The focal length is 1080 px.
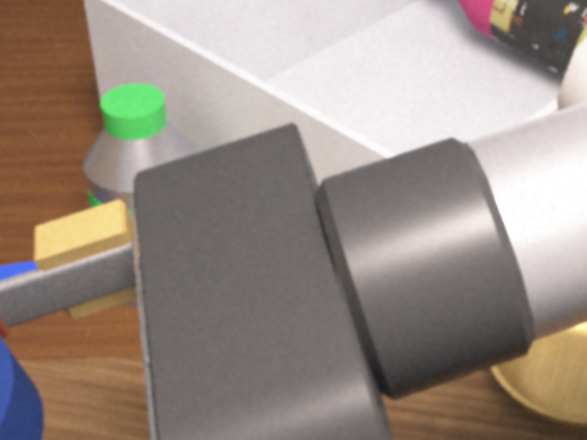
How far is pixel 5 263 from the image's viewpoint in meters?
0.618

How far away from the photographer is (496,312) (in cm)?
26.3

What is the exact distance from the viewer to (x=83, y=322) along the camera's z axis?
58.1cm

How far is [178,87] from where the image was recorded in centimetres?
58.5

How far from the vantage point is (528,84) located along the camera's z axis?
73.7 centimetres

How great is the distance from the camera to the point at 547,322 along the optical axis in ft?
0.892

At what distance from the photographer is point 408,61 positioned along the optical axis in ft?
2.505
